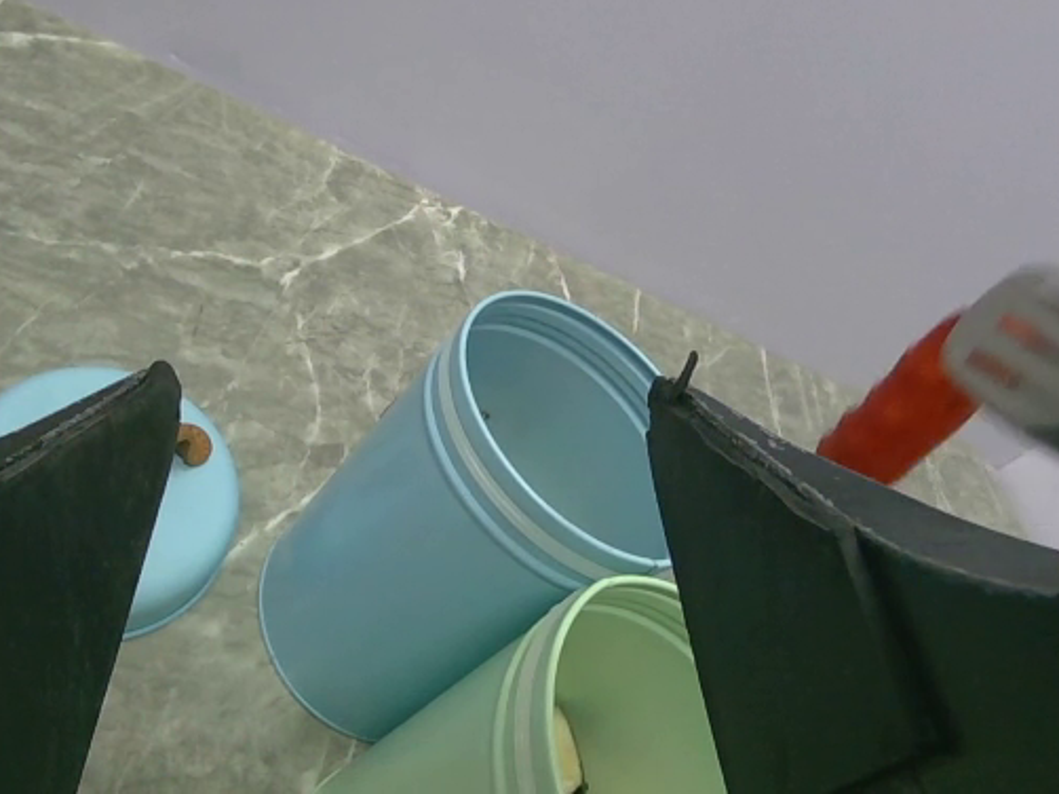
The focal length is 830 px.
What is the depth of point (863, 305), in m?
0.730
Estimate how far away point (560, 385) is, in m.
0.332
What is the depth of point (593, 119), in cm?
59.5
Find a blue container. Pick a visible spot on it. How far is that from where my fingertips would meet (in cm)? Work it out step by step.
Where the fingertips would meet: pixel (409, 391), depth ~ 14.9 cm
Blue container: pixel (494, 493), depth ~ 23.9 cm
Forward = object depth - fingertip depth = 23.9 - 14.9 = 9.0 cm
Right of the fingertips ~ 2.1 cm
Down from the fingertips ~ 4.0 cm
Straight-line distance = sqrt(forward**2 + right**2 + down**2) = sqrt(9.0**2 + 2.1**2 + 4.0**2) = 10.1 cm
